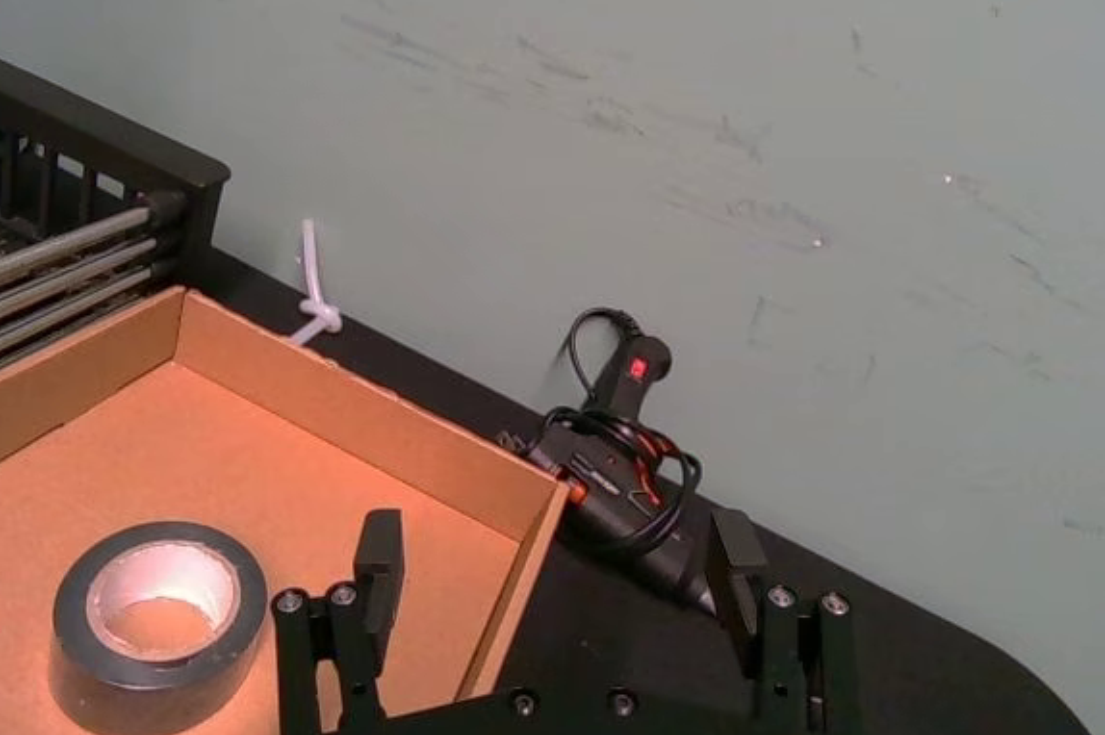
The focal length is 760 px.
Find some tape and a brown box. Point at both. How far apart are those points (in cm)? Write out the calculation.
Tape: pixel (160, 607), depth ≈ 25.4 cm
Brown box: pixel (172, 410), depth ≈ 33.3 cm
Gap in the image plane ≈ 6.5 cm
Depth gap = 33.3 - 25.4 = 7.9 cm
Straight-line distance = sqrt(gap in the image plane^2 + depth gap^2) = sqrt(6.5^2 + 7.9^2) = 10.2 cm
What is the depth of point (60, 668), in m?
0.211
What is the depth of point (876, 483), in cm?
40.6
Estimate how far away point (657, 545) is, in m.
0.335
